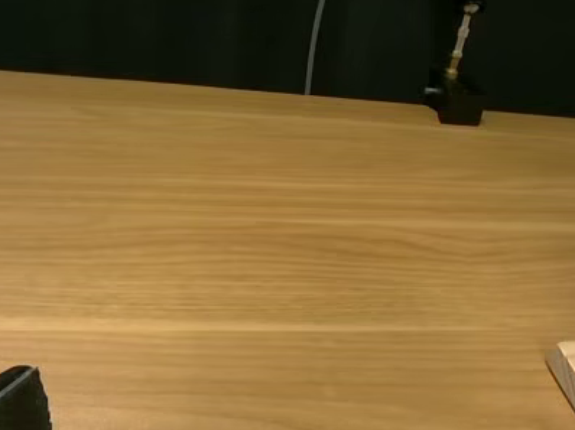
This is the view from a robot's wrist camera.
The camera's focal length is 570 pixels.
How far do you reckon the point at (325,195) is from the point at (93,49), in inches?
The straight-line distance between the point at (325,195) and the point at (93,49) is 14.0 inches.
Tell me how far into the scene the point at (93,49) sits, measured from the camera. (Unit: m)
The z-distance from the camera to the point at (93,49) is 0.636 meters.
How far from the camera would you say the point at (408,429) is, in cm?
The z-distance from the camera to the point at (408,429) is 27.1 centimeters.
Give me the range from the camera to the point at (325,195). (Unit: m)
The depth of the point at (325,195) is 0.446 meters.
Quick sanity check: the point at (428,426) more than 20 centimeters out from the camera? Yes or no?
Yes.
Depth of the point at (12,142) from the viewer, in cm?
Looking through the camera, the point at (12,142) is about 45.7 centimeters away.
